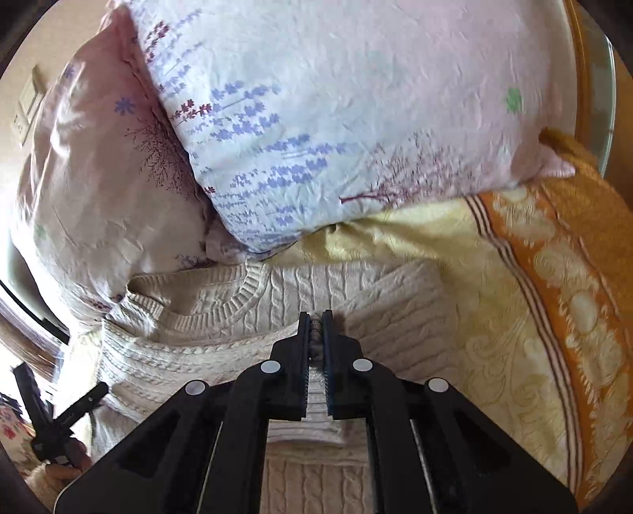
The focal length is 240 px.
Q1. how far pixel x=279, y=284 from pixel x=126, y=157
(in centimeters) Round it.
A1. approx. 20 cm

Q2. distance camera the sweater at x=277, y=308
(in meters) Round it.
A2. approx. 0.21 m

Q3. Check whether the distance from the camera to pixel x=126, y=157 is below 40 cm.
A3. yes

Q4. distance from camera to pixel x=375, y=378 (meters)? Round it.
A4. approx. 0.07 m

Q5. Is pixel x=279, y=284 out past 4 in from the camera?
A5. yes

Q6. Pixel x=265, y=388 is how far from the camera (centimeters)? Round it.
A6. approx. 7 cm

